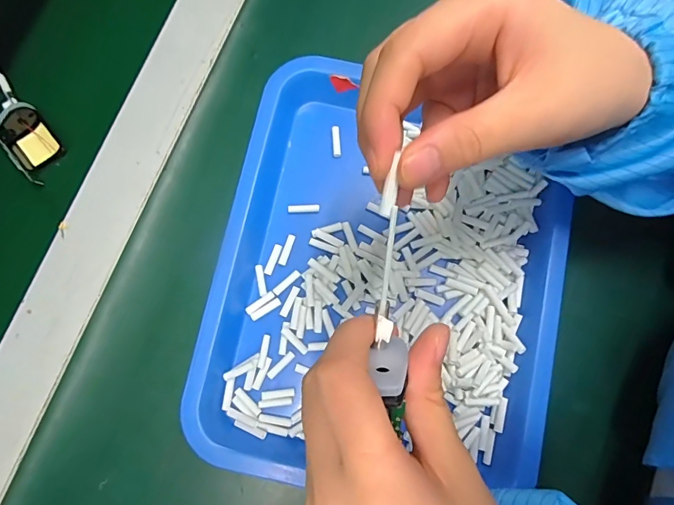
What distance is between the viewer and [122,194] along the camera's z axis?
1.015 ft

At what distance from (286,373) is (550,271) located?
19.3 centimetres

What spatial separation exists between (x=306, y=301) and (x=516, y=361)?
14.5cm

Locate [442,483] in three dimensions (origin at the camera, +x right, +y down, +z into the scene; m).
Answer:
(0.035, 0.078, 0.140)

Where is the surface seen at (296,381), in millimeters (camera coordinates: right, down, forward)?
(-28, 88, 285)

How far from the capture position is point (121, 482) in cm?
27.6

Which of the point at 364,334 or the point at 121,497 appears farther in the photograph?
the point at 121,497

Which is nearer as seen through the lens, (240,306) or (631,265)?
(240,306)

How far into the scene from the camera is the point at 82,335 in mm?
288

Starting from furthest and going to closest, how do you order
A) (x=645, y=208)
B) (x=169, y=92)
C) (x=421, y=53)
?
1. (x=169, y=92)
2. (x=645, y=208)
3. (x=421, y=53)

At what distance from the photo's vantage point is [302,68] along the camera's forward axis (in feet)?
1.01

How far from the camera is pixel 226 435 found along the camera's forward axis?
263 mm

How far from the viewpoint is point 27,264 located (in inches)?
44.50

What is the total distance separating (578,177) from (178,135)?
0.27 m

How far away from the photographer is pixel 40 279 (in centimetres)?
29.8

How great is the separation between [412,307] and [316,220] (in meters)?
0.09

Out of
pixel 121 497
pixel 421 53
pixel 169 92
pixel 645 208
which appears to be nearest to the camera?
pixel 421 53

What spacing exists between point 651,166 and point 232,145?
26.3cm

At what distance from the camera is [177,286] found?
0.31 meters

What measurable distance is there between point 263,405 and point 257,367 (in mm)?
26

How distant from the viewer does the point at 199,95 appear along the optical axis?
1.063 ft

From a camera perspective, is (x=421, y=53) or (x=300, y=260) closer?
(x=421, y=53)

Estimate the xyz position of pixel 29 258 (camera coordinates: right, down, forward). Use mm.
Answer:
(-837, 17, 1135)
